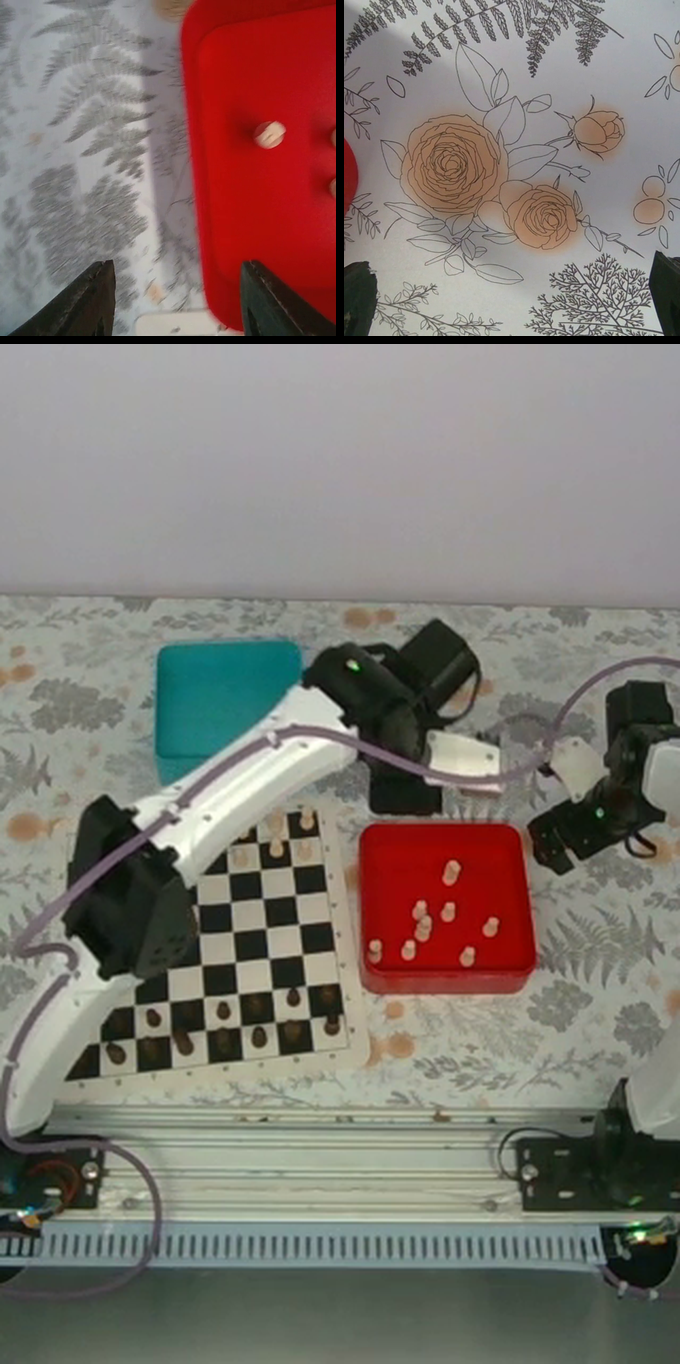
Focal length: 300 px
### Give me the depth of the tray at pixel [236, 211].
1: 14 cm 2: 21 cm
2

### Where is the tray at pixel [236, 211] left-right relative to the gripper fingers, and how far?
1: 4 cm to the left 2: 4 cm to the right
2

